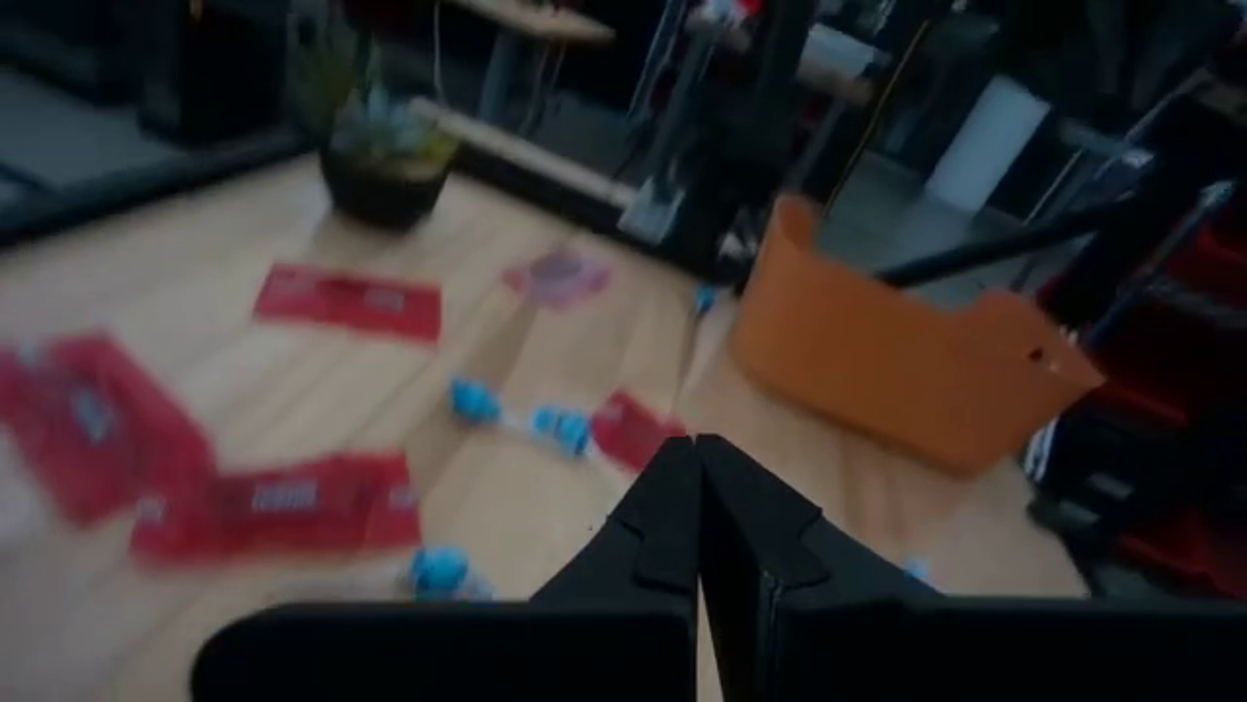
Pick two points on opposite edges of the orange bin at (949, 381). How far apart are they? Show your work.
True size ≈ 25.2 cm
Opposite edges: (752, 279), (1055, 417)
Apparent size = sqrt((1055 - 752)^2 + (417 - 279)^2) = 333 px
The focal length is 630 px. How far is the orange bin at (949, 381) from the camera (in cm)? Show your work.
Distance = focal length * true size / apparent size = 630 * 25.2 / 333 = 47.7 cm
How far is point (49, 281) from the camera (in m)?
0.345
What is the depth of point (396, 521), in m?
0.294
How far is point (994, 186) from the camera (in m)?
4.384
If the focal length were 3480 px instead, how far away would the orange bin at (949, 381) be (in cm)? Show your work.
Distance = focal length * true size / apparent size = 3480 * 25.2 / 333 = 263.4 cm
